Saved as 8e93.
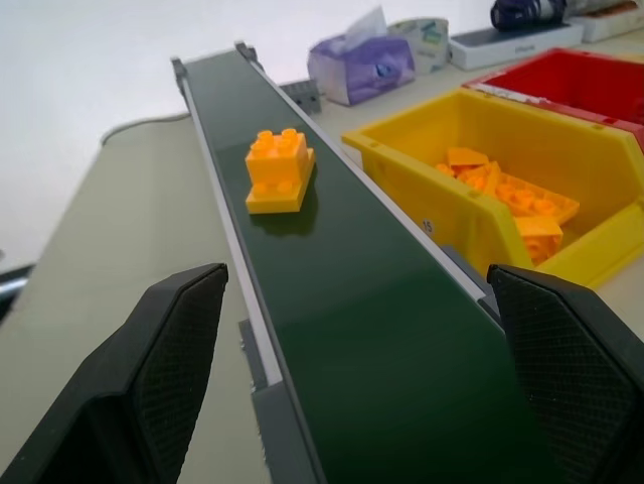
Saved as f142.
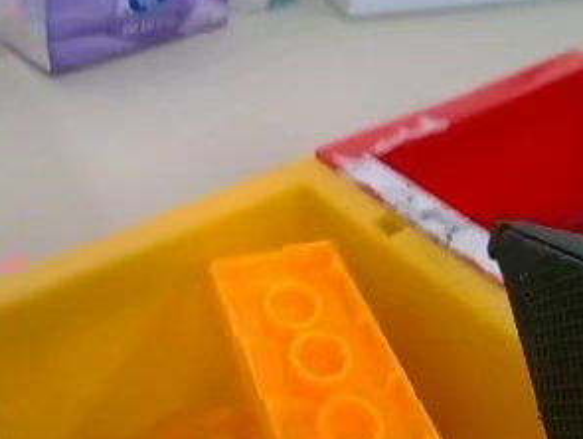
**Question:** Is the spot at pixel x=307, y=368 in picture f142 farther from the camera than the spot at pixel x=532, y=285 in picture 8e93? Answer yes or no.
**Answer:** yes

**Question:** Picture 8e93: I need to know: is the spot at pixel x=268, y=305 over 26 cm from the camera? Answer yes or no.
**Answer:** no

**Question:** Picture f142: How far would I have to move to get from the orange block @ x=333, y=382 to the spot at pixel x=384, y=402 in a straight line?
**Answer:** around 1.1 cm

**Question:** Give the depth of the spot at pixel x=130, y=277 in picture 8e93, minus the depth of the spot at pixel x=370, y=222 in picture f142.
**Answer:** 13.3 cm

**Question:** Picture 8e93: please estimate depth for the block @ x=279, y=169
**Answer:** around 23.3 cm

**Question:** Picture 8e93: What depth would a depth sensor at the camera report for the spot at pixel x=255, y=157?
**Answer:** around 23.2 cm

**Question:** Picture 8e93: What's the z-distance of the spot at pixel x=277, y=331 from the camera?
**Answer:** around 15.9 cm

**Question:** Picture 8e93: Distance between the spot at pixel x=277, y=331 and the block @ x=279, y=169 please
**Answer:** around 10.8 cm

